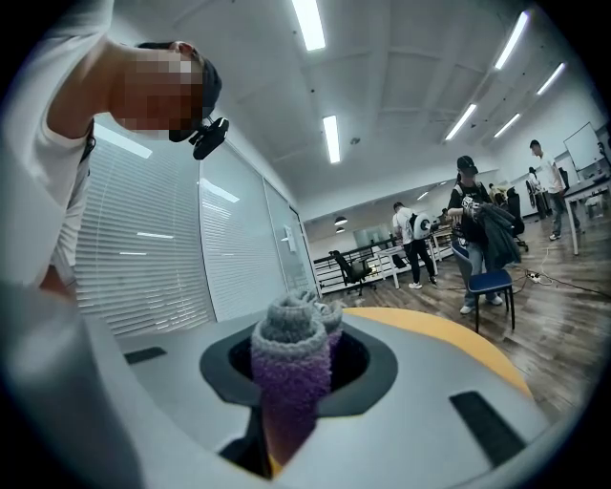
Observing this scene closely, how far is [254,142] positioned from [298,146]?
4.437 ft

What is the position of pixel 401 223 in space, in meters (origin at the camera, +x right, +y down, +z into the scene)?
(1.705, -0.291, 2.213)

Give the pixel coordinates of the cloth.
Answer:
(291, 369)

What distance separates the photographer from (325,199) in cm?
394.9

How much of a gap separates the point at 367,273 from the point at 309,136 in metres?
3.27

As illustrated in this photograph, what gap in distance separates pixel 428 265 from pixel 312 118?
3.54 m

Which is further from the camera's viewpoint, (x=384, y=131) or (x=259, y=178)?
(x=384, y=131)

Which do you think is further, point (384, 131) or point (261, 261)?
point (384, 131)

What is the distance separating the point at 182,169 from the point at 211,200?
11.27 inches

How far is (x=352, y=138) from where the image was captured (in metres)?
3.06

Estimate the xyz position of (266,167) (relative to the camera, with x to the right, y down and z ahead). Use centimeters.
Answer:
(-63.4, -125.9, 232.3)

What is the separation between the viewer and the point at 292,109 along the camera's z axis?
2104 mm

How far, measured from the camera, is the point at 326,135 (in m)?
2.01

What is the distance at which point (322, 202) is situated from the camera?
3.96m

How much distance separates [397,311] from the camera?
19.26 inches

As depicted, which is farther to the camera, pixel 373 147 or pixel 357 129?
pixel 373 147

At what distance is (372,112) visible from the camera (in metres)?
2.37

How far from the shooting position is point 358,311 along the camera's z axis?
622 mm
